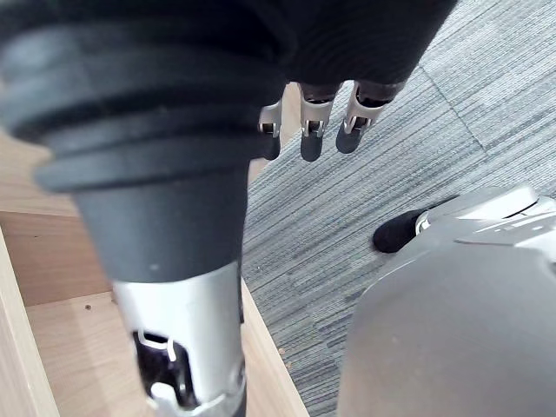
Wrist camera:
Find the depth of point <285, 294>. Answer in a sentence. Answer: Its depth is about 0.637 m.
What is the true 3D distance from point <417, 72> to point <287, 297>? Tell me briefly. Answer: Just about 0.575 m.
How much larger is the depth of point <287, 297> than that of point <458, 380>? Tell me briefly. Answer: About 0.549 m.
How far does point <417, 72> lie from the point of view of this shot? Tell me briefly. Answer: Close to 0.551 m.
what is distance of point <182, 268> to the camera
Answer in a sentence. Answer: The depth is 0.062 m.
